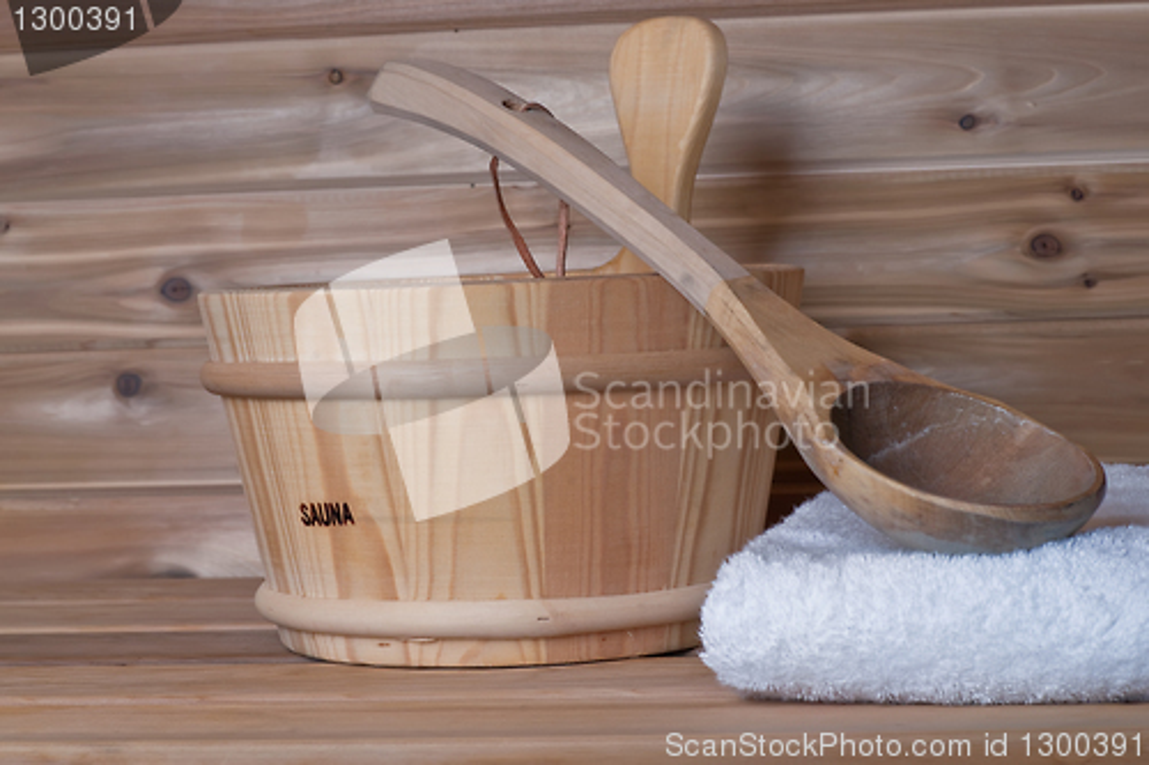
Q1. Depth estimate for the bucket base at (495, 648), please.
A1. 0.704 m.

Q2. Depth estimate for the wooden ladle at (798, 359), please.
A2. 0.667 m.

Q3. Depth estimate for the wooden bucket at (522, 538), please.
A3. 0.684 m.

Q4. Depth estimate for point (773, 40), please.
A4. 0.914 m.

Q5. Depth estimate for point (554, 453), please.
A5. 0.676 m.

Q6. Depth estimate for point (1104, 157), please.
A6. 0.913 m.

